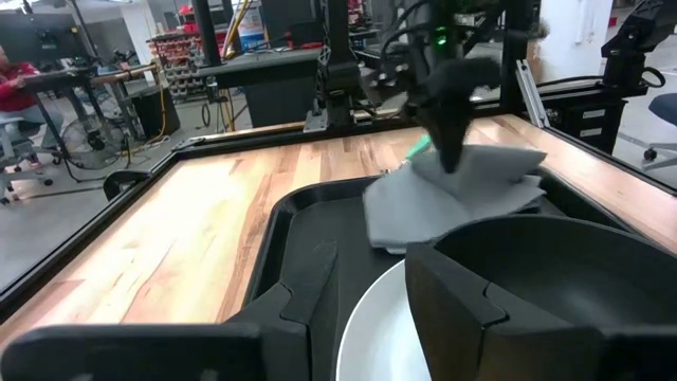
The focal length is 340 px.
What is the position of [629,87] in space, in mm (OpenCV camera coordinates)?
(650, -240, 762)

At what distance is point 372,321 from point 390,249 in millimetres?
132

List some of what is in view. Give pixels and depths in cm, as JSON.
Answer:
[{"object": "plate", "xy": [383, 330], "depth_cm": 25.4}, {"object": "napkin", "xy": [444, 196], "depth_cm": 39.5}]

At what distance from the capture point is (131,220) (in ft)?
1.803

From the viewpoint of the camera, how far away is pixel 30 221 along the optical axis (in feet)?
8.831

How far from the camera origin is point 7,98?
3.339m

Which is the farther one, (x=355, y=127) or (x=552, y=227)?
(x=355, y=127)

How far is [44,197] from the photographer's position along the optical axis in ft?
10.161

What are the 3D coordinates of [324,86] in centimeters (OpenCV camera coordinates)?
(-3.5, -22.1, 70.1)

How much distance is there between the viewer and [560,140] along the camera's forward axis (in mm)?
600

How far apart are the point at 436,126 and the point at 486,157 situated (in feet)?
0.252

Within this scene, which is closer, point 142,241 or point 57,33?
point 142,241

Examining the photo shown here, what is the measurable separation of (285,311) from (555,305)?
10.01 inches

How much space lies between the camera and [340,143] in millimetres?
739

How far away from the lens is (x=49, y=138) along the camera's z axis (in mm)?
3514

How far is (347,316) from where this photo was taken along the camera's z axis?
31.3 centimetres

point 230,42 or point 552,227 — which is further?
point 230,42

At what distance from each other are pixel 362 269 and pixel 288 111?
2250 millimetres
